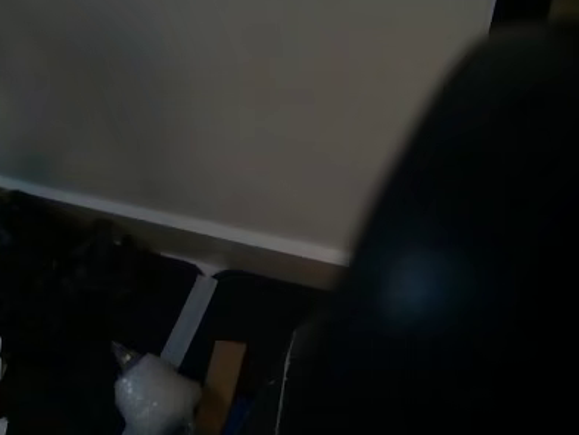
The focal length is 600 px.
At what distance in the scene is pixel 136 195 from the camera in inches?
27.81

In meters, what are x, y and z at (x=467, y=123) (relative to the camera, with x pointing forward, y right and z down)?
(0.148, 0.046, -0.024)

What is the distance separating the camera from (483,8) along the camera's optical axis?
333 mm

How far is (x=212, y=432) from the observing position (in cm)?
65.8

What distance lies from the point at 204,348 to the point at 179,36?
394 millimetres

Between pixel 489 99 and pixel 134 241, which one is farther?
pixel 134 241

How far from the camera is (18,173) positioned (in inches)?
29.71

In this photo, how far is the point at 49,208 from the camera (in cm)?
78.2

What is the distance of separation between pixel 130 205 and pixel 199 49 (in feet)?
1.085

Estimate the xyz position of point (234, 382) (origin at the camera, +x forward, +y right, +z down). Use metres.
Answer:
(0.685, -0.061, 0.187)

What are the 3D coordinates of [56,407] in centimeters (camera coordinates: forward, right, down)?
(69.4, -25.8, 21.3)

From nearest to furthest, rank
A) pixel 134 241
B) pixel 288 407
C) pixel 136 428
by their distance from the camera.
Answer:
1. pixel 288 407
2. pixel 136 428
3. pixel 134 241

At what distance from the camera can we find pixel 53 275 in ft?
2.442

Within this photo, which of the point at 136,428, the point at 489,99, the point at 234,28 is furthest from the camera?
the point at 136,428

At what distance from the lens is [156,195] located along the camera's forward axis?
69.0 centimetres

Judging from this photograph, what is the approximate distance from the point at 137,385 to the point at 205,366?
0.080m

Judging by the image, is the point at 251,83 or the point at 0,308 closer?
the point at 251,83

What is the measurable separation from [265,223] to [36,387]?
32.3 centimetres

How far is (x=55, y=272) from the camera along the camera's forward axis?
74.6 cm

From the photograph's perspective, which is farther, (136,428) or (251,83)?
(136,428)

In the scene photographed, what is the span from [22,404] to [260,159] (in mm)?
404

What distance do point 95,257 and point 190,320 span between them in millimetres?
138

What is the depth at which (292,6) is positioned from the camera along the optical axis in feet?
1.253
